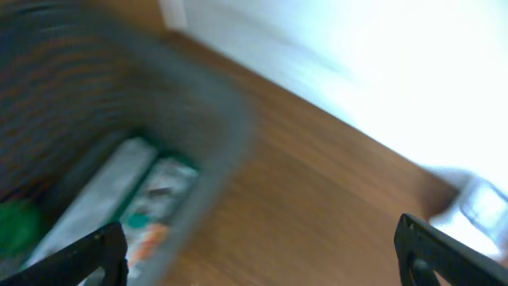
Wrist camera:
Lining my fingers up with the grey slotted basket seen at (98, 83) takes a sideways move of 244 mm left.
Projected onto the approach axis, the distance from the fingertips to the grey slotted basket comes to 326 mm.
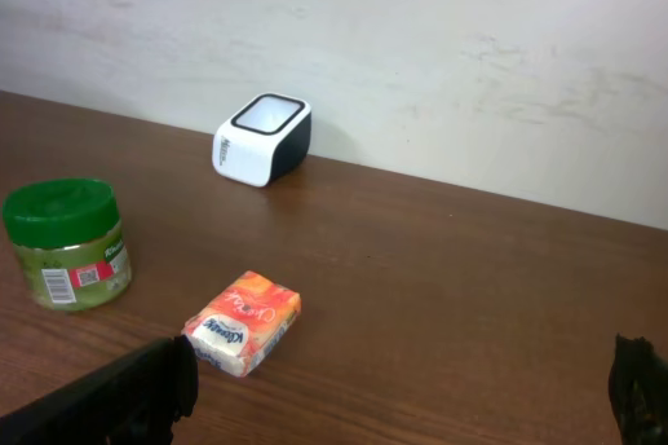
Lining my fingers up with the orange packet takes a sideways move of 110 mm left.
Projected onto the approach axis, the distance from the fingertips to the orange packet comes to 158 mm.
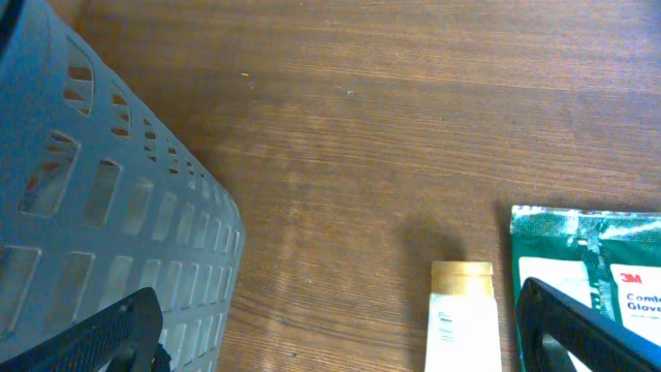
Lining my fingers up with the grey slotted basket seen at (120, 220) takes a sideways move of 92 mm left.
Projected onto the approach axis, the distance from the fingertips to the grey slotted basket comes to 54 mm.
